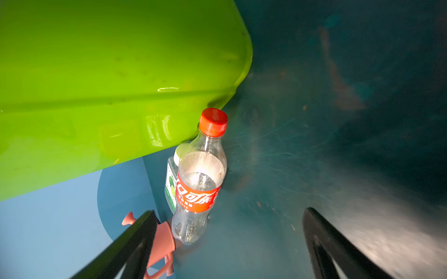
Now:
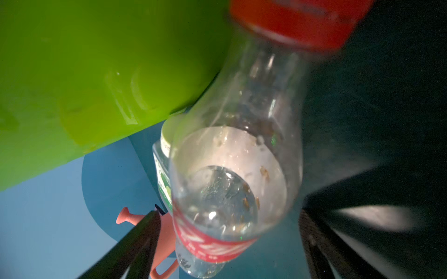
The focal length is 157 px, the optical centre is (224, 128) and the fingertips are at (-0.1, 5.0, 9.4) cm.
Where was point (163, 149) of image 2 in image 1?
[175, 160]
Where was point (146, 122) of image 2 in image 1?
[166, 146]
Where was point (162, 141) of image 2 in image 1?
[175, 156]
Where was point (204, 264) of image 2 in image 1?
[191, 218]
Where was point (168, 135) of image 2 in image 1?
[179, 153]
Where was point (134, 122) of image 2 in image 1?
[160, 145]
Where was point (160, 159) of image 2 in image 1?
[171, 166]
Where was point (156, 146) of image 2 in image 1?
[170, 159]
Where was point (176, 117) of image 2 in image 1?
[184, 144]
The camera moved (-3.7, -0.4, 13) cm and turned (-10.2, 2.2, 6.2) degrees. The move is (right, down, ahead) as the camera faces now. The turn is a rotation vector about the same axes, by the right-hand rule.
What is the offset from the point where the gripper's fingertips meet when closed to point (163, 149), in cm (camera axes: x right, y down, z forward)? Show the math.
In image 1: (175, 160)
Lens distortion: small, but non-square pixels can throw off triangulation
Depth by eye: about 12.9 cm
Right of the camera = (x - centre x) * depth / focal length = (163 - 224) * 12.9 / 157 = -5.0 cm
Down from the camera = (y - centre y) * depth / focal length = (149 - 128) * 12.9 / 157 = 1.7 cm
Offset = (right, down, depth) - fingertips = (-5.0, 1.7, 12.9) - (-0.1, 5.0, 9.4) = (-4.9, -3.3, 3.5) cm
Would the fingertips close on that exact spot? no
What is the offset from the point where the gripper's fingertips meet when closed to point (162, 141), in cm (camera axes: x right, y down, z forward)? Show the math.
In image 1: (175, 156)
Lens distortion: small
Corrected for the turn = (175, 156) rotated by (10.2, -2.2, -6.2) degrees = (171, 133)
Disparity in x = 171 - 162 = 9 px, too small to triangulate
Depth by eye: about 12.5 cm
Right of the camera = (x - centre x) * depth / focal length = (162 - 224) * 12.5 / 157 = -4.9 cm
Down from the camera = (y - centre y) * depth / focal length = (141 - 128) * 12.5 / 157 = 1.0 cm
Offset = (right, down, depth) - fingertips = (-4.9, 1.0, 12.5) - (-0.1, 5.0, 9.4) = (-4.8, -4.0, 3.1) cm
Would the fingertips close on that exact spot? no
